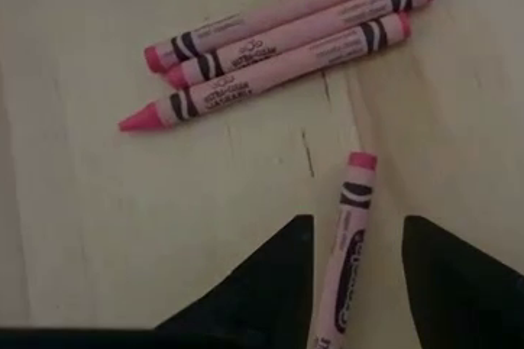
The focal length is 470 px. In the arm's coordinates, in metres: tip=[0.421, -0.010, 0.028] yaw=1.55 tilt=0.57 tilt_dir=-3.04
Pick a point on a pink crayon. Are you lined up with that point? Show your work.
Pink crayon: pixel (346, 257)
Going straight down, the gripper lands at: (362, 243)
Error right in the picture: about -0.004 m
Error up in the picture: about -0.003 m
Picture right, in the arm's axes = (cos(yaw), sin(yaw)) = (cos(1.55), sin(1.55)) = (0.021, 1.000)
Picture up, in the arm's axes = (-sin(yaw), cos(yaw)) = (-1.000, 0.021)
Move = error right * picture right + error up * picture up = -0.004 * (0.021, 1.000) + (-0.003) * (-1.000, 0.021) = (0.003, -0.004) m
Goal = tip + move = (0.421, -0.010) + (0.003, -0.004) = (0.424, -0.014) m
Distance to move = sqrt(0.003^2 + (-0.004)^2) = 0.005 m
Lined up (within 0.02 m)? 0.005 < 0.02, so yes
